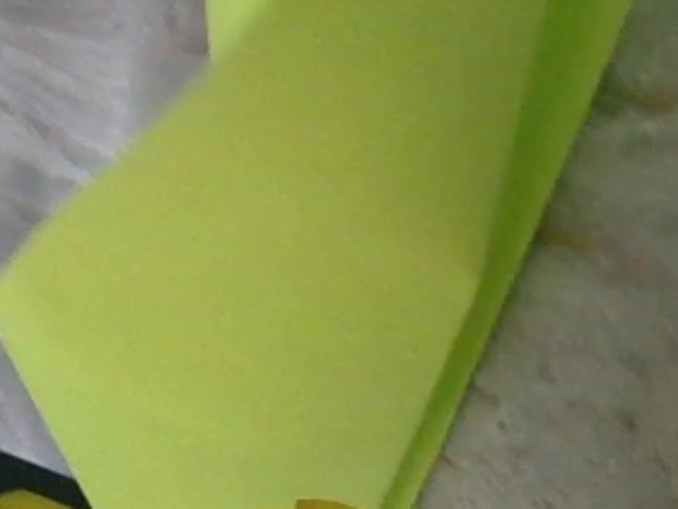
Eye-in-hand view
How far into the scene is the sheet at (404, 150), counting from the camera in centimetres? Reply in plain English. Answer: The depth of the sheet at (404, 150) is 10cm.
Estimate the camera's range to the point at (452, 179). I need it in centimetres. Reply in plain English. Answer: The distance between the camera and the point at (452, 179) comes out to 10cm.
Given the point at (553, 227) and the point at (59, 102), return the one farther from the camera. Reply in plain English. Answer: Comparing the point at (59, 102) and the point at (553, 227), the more distant object is the point at (59, 102).
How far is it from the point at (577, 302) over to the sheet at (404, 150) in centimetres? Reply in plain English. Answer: The segment joining the point at (577, 302) and the sheet at (404, 150) has a length of 2cm.
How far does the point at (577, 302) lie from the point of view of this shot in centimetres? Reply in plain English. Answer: In camera coordinates, the point at (577, 302) has a depth of 10cm.
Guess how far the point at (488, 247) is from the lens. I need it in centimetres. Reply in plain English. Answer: The picture puts the point at (488, 247) at a depth of 10cm.
